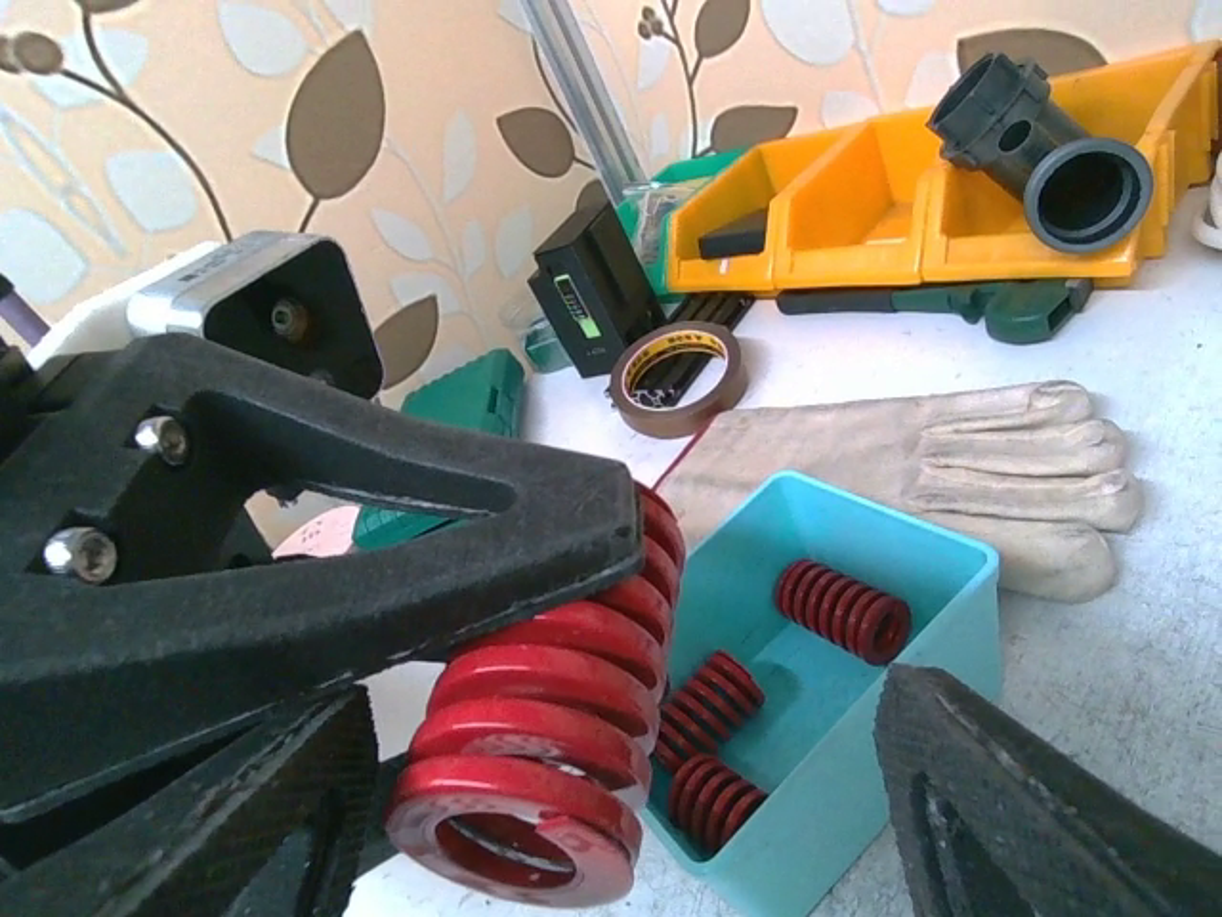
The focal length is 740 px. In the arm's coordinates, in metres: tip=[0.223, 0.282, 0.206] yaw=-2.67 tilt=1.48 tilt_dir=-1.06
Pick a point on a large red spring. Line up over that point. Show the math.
Large red spring: pixel (524, 784)
Where the gripper would land: (612, 711)
Offset right in the picture ≈ -0.003 m
Offset up in the picture ≈ -0.017 m
Picture right, in the arm's axes = (cos(yaw), sin(yaw)) = (cos(-2.67), sin(-2.67)) = (-0.891, -0.454)
Picture up, in the arm's axes = (-sin(yaw), cos(yaw)) = (0.454, -0.891)
Move = offset right · picture right + offset up · picture up = -0.003 · (-0.891, -0.454) + (-0.017) · (0.454, -0.891) = (-0.005, 0.017) m
Target = tip + move = (0.223, 0.282) + (-0.005, 0.017) = (0.218, 0.299) m
Distance to move = √((-0.005)² + 0.017²) = 0.018 m
Lined up before moving (within 0.02 m)? 0.018 < 0.02, so yes
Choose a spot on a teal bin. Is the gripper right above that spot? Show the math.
Teal bin: pixel (846, 535)
Where the gripper would land: (612, 711)
Offset right in the picture ≈ 0.037 m
Offset up in the picture ≈ 0.185 m
Picture right, in the arm's axes = (cos(yaw), sin(yaw)) = (cos(-2.67), sin(-2.67)) = (-0.891, -0.454)
Picture up, in the arm's axes = (-sin(yaw), cos(yaw)) = (0.454, -0.891)
Move = offset right · picture right + offset up · picture up = 0.037 · (-0.891, -0.454) + 0.185 · (0.454, -0.891) = (0.051, -0.182) m
Target = tip + move = (0.223, 0.282) + (0.051, -0.182) = (0.274, 0.100) m
Distance to move = √(0.051² + (-0.182)²) = 0.189 m
Lined up (within 0.02 m)? 0.189 ≥ 0.02, so no
